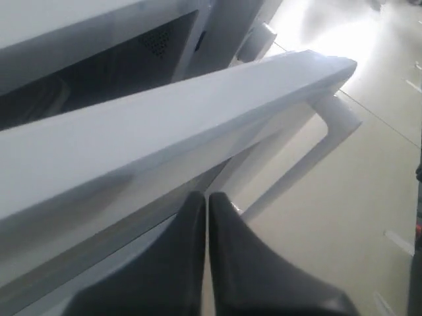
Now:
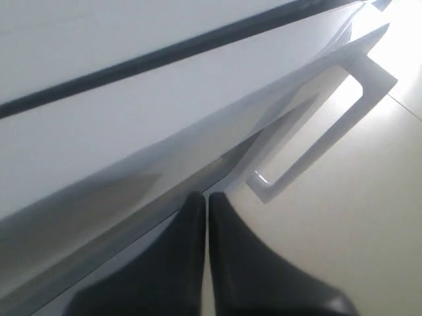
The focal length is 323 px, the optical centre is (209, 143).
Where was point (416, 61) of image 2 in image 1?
[338, 37]
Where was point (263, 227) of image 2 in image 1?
hidden
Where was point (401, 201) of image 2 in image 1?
[326, 167]
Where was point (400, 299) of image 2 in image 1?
[328, 255]
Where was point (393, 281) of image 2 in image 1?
[321, 239]
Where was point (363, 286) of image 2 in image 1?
[295, 248]
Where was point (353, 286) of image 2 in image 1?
[286, 249]
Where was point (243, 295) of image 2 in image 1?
on the gripper
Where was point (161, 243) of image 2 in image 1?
on the gripper
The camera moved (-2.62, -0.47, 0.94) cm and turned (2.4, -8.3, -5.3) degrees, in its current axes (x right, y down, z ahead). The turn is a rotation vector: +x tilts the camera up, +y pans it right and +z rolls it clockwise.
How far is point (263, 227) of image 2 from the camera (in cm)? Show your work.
Same point in image 1: hidden, so can't triangulate
Estimated depth ~ 40.6 cm
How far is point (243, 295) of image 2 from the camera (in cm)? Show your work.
Same point in image 1: it moves with the camera, so can't triangulate
Estimated depth ~ 5.3 cm
